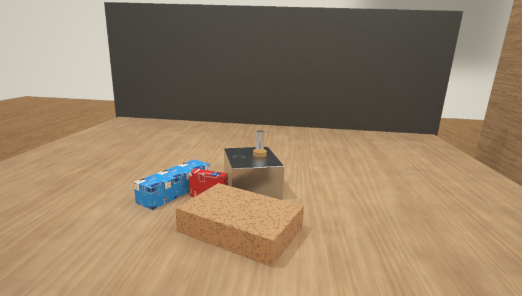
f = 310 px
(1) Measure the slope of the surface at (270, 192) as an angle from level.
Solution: 90°
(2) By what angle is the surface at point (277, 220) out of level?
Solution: 0°
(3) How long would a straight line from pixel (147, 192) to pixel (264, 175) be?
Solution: 20.0 cm
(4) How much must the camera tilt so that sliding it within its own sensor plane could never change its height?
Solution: 73°
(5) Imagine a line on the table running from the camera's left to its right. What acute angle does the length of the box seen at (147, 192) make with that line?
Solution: 58°
